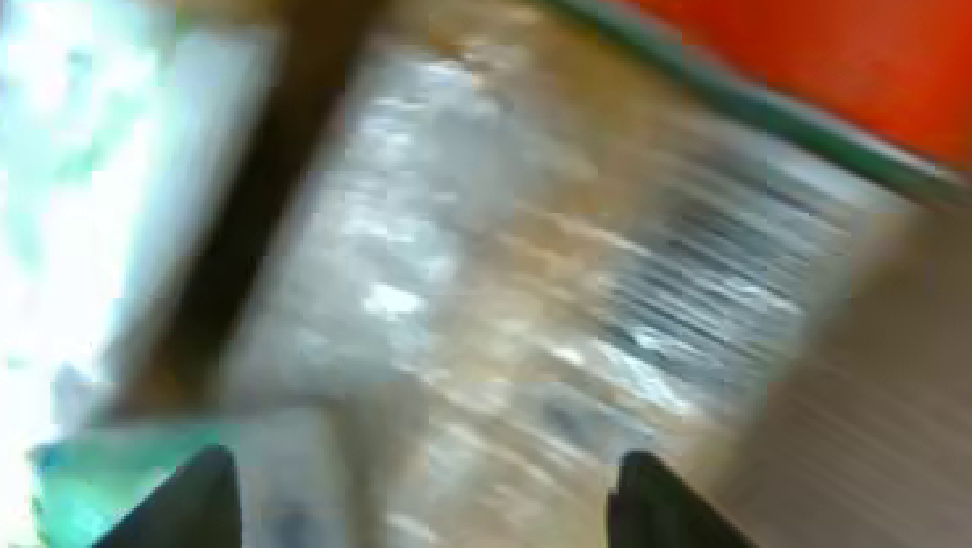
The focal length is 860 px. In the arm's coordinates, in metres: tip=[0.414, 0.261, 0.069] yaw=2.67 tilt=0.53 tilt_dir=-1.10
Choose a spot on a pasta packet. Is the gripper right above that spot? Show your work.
Pasta packet: at (641, 238)
Spot straight below the gripper: (544, 366)
Gap right in the image ≈ 0.015 m
Gap up in the image ≈ 0.021 m
Image right, in the arm's axes = (cos(yaw), sin(yaw)) = (cos(2.67), sin(2.67)) = (-0.891, 0.454)
Image up, in the arm's axes = (-sin(yaw), cos(yaw)) = (-0.454, -0.891)
Move = gap right * image right + gap up * image up = 0.015 * (-0.891, 0.454) + 0.021 * (-0.454, -0.891) = (-0.023, -0.012) m
New position = tip + move = (0.414, 0.261) + (-0.023, -0.012) = (0.391, 0.249) m
Distance to move = sqrt((-0.023)^2 + (-0.012)^2) = 0.026 m
Lined up (within 0.02 m)? 0.026 >= 0.02, so no
